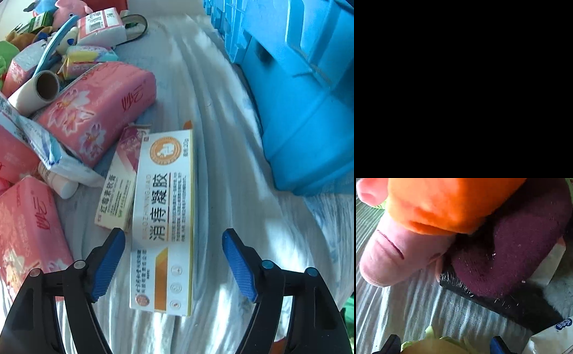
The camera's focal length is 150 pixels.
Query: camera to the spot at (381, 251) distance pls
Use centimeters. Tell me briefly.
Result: About 10.5 centimeters.
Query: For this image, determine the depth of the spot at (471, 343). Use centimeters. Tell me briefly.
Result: Somewhere near 13.3 centimeters.
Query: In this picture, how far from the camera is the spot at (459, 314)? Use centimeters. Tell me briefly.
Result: 14.8 centimeters from the camera.
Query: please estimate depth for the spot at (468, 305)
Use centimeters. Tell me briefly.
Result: 15.5 centimeters.
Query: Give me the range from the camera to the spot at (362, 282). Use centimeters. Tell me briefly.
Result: Around 15.5 centimeters.
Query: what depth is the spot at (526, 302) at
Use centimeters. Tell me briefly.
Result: About 13.6 centimeters from the camera.
